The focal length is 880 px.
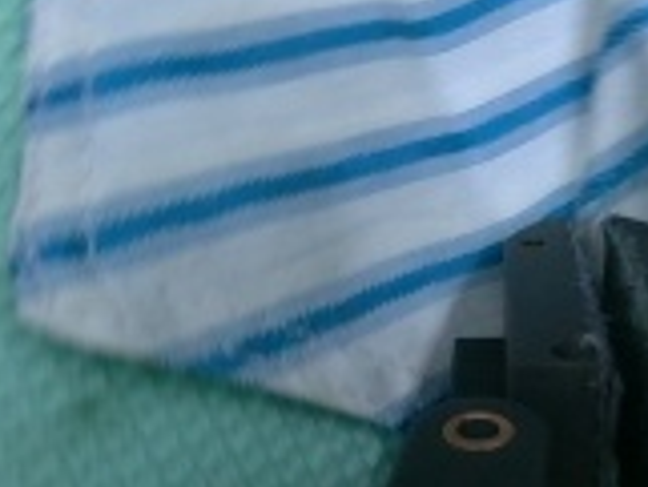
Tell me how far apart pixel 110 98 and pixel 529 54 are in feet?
0.162

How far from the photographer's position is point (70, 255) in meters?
0.103

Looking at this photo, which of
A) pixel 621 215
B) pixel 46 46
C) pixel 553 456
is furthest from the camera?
pixel 46 46

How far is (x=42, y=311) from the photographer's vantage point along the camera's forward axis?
10.7 centimetres

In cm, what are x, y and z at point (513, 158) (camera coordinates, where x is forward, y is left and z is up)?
(10.0, -2.2, 1.0)

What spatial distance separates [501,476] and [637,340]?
2.3 cm

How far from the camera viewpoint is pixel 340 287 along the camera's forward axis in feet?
0.325

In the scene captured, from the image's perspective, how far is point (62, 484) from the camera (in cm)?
11.7

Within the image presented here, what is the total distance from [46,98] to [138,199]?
18 millimetres

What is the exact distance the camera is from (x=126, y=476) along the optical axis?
0.100 m

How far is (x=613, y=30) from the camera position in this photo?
0.332 ft

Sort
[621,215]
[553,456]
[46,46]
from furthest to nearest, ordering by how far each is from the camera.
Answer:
1. [46,46]
2. [621,215]
3. [553,456]

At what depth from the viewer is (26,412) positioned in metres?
0.120

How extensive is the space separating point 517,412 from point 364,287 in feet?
0.101

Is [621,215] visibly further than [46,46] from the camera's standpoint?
No

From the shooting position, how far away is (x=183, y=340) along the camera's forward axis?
3.92 inches

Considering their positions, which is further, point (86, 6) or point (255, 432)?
point (86, 6)

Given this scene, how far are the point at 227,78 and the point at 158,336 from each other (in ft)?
0.101

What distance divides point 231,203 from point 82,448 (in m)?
0.034

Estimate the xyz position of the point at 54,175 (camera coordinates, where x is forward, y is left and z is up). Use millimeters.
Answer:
(107, 29, 8)

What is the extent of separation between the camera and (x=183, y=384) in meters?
0.099

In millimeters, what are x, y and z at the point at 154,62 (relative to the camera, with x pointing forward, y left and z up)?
(109, 19, 21)
